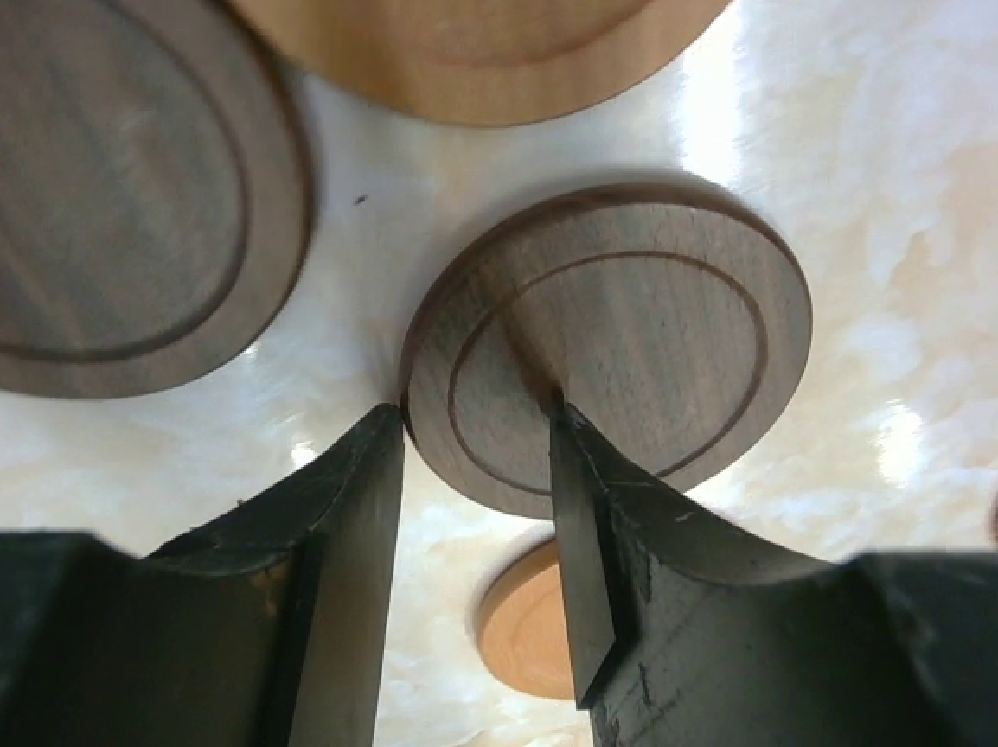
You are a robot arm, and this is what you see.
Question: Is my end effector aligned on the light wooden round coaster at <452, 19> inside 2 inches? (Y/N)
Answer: N.

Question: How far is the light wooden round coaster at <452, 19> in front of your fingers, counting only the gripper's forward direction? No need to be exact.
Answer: 2 centimetres.

